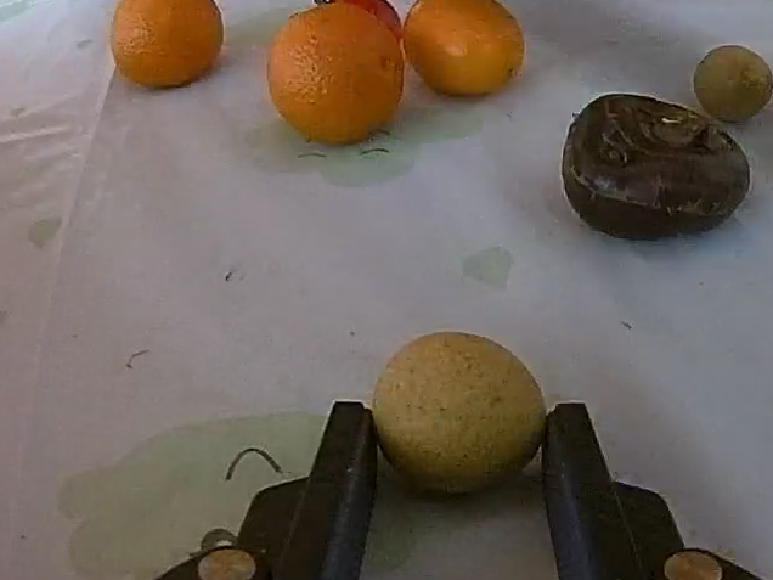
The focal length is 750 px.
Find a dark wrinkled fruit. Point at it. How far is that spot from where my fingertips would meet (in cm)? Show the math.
Where the fingertips would meet: at (456, 423), depth ≈ 13.1 cm
Dark wrinkled fruit: at (648, 169), depth ≈ 16.3 cm
Ahead = object depth - fingertip depth = 16.3 - 13.1 = 3.2 cm
Right of the fingertips ≈ 4.3 cm
Down from the fingertips ≈ -4.8 cm
Straight-line distance = √(ahead² + right² + down²) = √(3.2² + 4.3² + (-4.8)²) = 7.2 cm
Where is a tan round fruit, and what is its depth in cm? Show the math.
Position in the image: (460, 411)
Edges: (422, 337), (491, 483)
Apparent span = √((491 - 422)² + (483 - 337)²) = 161 px
Physical span ≈ 2.5 cm
Distance from the camera = focal length × physical span / apparent span = 750 × 2.5 / 161 = 11.6 cm
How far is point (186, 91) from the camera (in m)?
0.239
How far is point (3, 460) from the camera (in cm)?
12.0
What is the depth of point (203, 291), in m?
0.161
